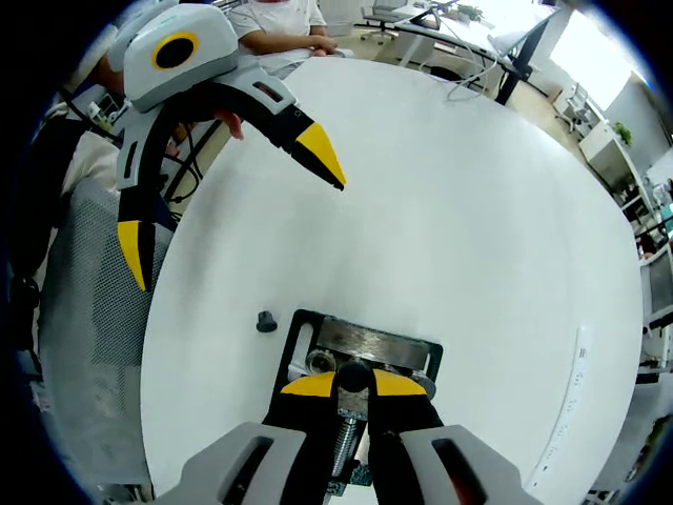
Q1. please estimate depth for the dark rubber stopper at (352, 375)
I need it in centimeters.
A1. around 11.6 cm

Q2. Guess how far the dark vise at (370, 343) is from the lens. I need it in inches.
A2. around 5.8 in

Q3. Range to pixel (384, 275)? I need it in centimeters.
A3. around 20.4 cm

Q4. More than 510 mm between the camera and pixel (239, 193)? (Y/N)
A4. N

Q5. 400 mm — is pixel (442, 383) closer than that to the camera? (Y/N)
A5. Y

